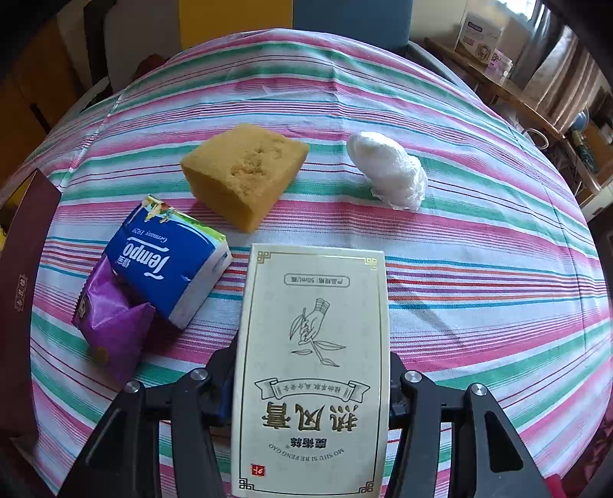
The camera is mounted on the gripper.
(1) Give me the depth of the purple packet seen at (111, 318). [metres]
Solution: approximately 0.084 metres
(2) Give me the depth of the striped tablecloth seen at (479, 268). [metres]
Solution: approximately 0.141 metres
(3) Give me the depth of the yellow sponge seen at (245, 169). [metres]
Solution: approximately 0.124 metres
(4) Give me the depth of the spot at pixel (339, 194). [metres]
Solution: approximately 0.157 metres
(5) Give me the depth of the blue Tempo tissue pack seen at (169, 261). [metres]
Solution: approximately 0.105 metres
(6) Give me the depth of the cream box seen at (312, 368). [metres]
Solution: approximately 0.072 metres
